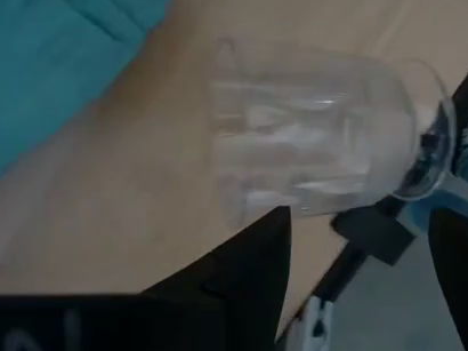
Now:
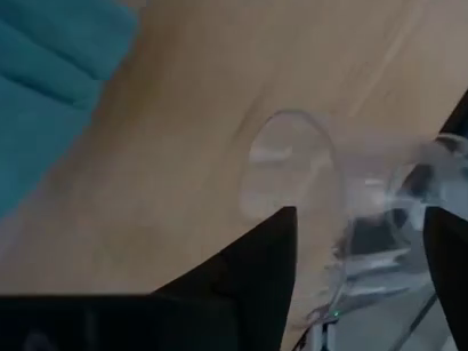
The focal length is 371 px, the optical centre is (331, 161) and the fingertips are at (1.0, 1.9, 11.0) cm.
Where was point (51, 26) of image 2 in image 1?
out of view
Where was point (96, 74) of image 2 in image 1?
[140, 25]
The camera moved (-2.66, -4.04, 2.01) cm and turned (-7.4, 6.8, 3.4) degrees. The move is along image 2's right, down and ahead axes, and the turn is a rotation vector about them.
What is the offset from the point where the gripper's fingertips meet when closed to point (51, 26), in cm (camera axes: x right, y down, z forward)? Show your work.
Match in image 1: out of view, so can't triangulate
Depth by eye ≈ 9.2 cm
Right of the camera = (x - centre x) * depth / focal length = (51 - 331) * 9.2 / 371 = -6.9 cm
Down from the camera = (y - centre y) * depth / focal length = (26 - 161) * 9.2 / 371 = -3.3 cm
From the fingertips = (right, down, depth) - fingertips = (-6.9, -3.3, 9.2) - (1.0, 1.9, 11.0) = (-7.9, -5.2, -1.8) cm
Between the fingers? no
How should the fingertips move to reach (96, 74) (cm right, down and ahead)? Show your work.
Match in image 1: (140, 25)
Lens distortion: small
Without the rotation = (140, 25) rotated by (7.4, -6.8, -3.4) degrees = (56, -31)
Disparity in y = -31 - 74 = -105 px
Pixels from centre = -31 - 161 = -192 px
Depth = (focal length * move down - pixels from centre * move ahead) / disparity = (371 * (-4.04) - (-192) * 2.01) / (-105) = (-1498.84 - (-385.92)) / (-105) = -1112.92 / (-105) = 10.6 cm
Right of the camera = (x - centre x) * depth / focal length = (96 - 331) * 10.6 / 371 = -6.7 cm
Down from the camera = (y - centre y) * depth / focal length = (74 - 161) * 10.6 / 371 = -2.5 cm
From the fingertips = (right, down, depth) - fingertips = (-6.7, -2.5, 10.6) - (1.0, 1.9, 11.0) = (-7.7, -4.4, -0.4) cm
Between the fingers? no
